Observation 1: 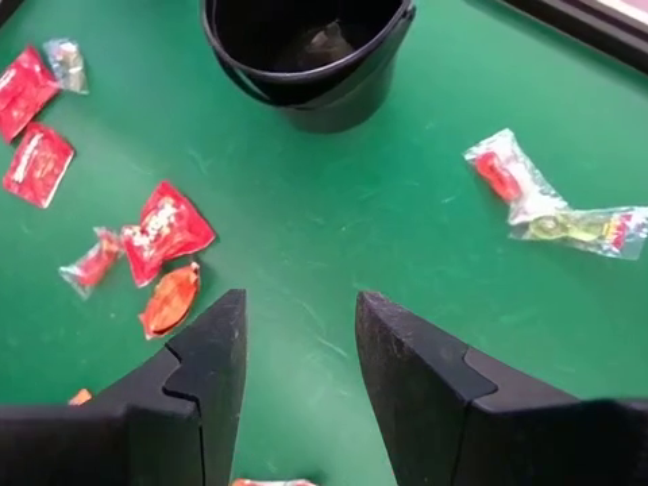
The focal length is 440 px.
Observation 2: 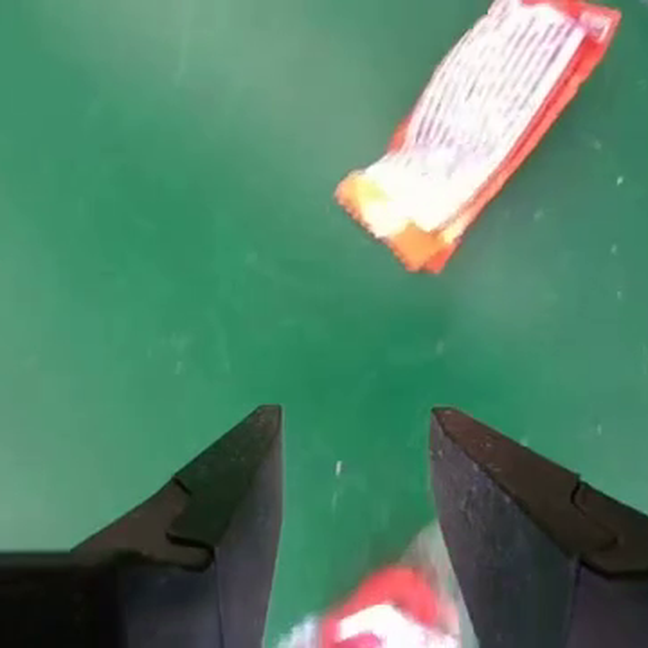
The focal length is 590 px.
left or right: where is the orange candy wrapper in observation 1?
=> Left.
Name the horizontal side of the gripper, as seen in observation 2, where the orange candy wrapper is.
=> Right.
